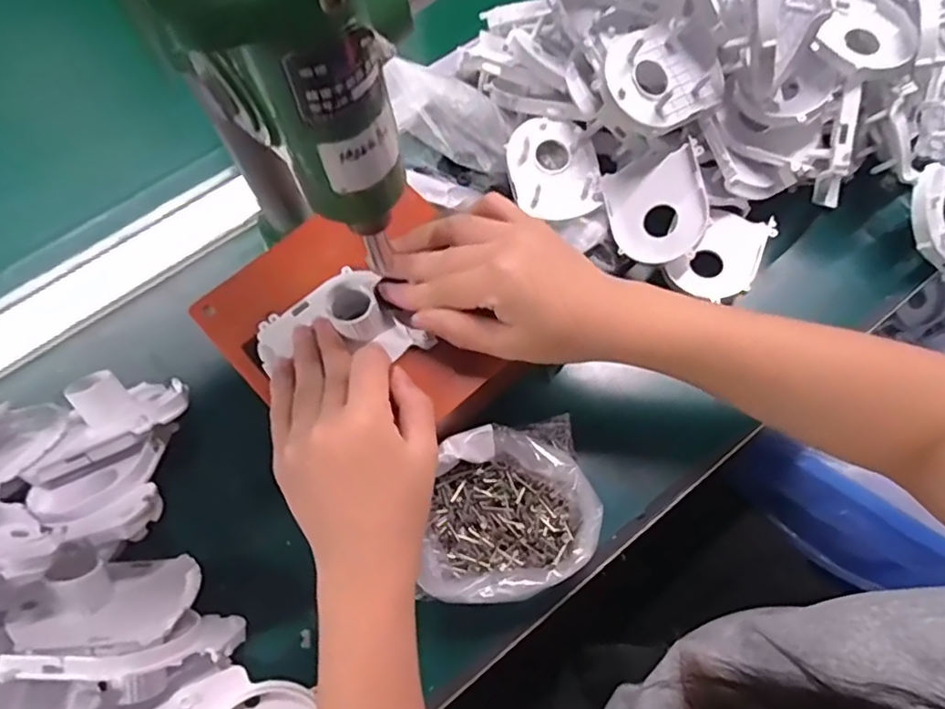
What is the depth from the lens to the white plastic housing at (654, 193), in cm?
42.3
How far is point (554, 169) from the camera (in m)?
0.42
